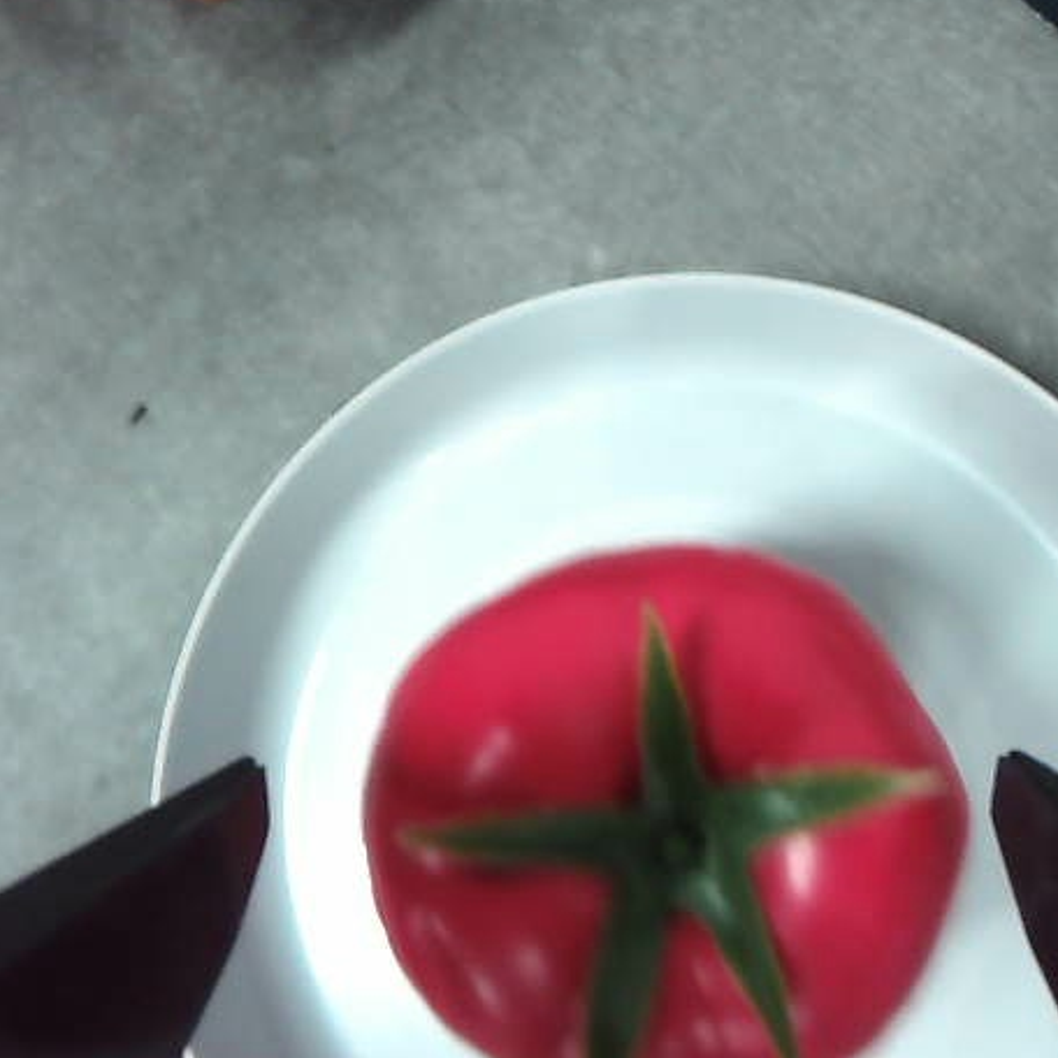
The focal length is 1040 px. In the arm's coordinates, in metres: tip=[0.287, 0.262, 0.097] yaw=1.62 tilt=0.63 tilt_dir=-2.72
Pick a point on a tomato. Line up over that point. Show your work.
Tomato: pixel (667, 808)
Where the gripper would land: (642, 788)
Error right in the picture ≈ 0.003 m
Error up in the picture ≈ -0.003 m
Picture right, in the arm's axes = (cos(yaw), sin(yaw)) = (cos(1.62), sin(1.62)) = (-0.049, 0.999)
Picture up, in the arm's axes = (-sin(yaw), cos(yaw)) = (-0.999, -0.049)
Move = error right * picture right + error up * picture up = 0.003 * (-0.049, 0.999) + (-0.003) * (-0.999, -0.049) = (0.003, 0.003) m
Goal = tip + move = (0.287, 0.262) + (0.003, 0.003) = (0.290, 0.265) m
Length of the move = sqrt(0.003^2 + 0.003^2) = 0.004 m
Lined up to begin with (within 0.02 m)? 0.004 < 0.02, so yes
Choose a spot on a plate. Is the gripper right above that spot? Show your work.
Plate: pixel (801, 423)
Where the gripper would land: (642, 788)
Error right in the picture ≈ 0.015 m
Error up in the picture ≈ 0.063 m
Picture right, in the arm's axes = (cos(yaw), sin(yaw)) = (cos(1.62), sin(1.62)) = (-0.049, 0.999)
Picture up, in the arm's axes = (-sin(yaw), cos(yaw)) = (-0.999, -0.049)
Move = error right * picture right + error up * picture up = 0.015 * (-0.049, 0.999) + 0.063 * (-0.999, -0.049) = (-0.064, 0.012) m
Goal = tip + move = (0.287, 0.262) + (-0.064, 0.012) = (0.223, 0.274) m
Length of the move = sqrt((-0.064)^2 + 0.012^2) = 0.065 m
Lined up (within 0.02 m)? 0.065 >= 0.02, so no
